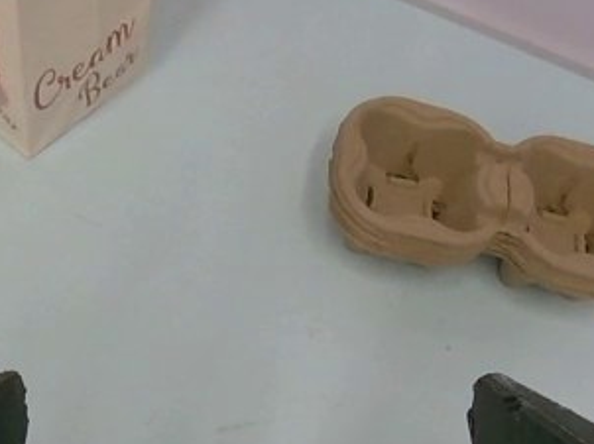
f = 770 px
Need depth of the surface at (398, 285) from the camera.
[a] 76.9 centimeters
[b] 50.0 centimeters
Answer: b
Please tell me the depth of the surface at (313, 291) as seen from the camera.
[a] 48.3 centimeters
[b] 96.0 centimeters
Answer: a
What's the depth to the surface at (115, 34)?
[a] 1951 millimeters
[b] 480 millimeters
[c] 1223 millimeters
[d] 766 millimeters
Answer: b
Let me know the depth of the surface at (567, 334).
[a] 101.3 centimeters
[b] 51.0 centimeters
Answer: b
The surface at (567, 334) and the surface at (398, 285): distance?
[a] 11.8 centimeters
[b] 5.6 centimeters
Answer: a
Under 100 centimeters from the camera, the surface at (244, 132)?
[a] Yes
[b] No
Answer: a
